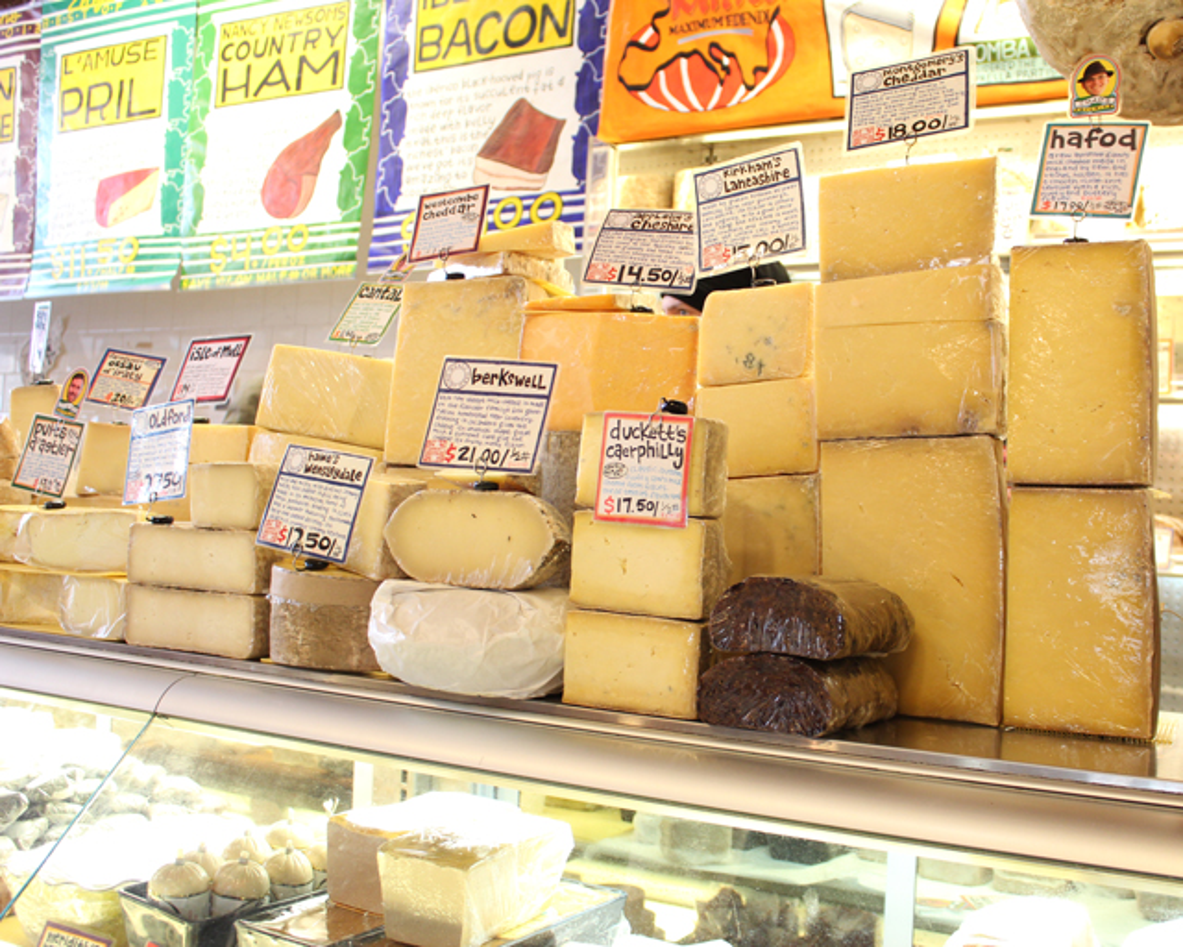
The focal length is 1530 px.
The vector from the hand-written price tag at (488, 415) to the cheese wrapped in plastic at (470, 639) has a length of 0.25m.
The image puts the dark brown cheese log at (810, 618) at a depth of 1.41m.
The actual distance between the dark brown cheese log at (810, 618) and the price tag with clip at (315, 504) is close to 0.59m.
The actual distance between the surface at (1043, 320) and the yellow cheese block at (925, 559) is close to 0.27m.
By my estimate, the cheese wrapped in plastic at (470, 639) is 1.55m from the camera.
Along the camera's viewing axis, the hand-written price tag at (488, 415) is 1.64m out.
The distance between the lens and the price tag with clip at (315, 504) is 1.70m.
